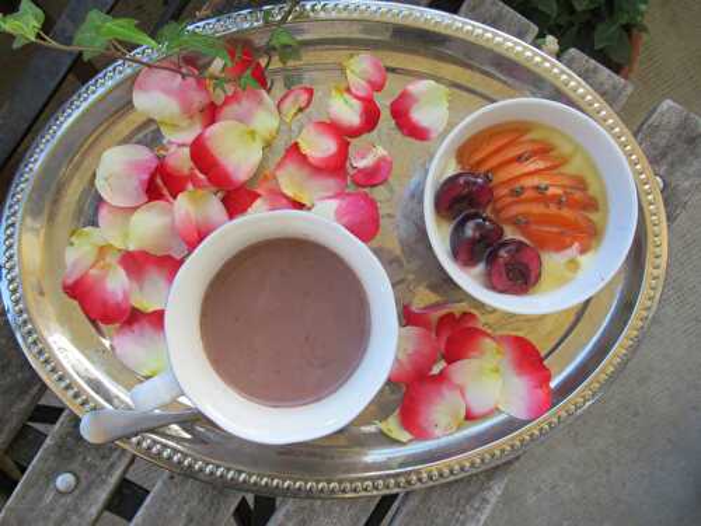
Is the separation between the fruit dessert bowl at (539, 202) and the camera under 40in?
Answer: yep
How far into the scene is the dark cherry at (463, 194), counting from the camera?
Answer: 50.2cm
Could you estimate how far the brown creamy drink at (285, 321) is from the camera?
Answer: 50.9cm
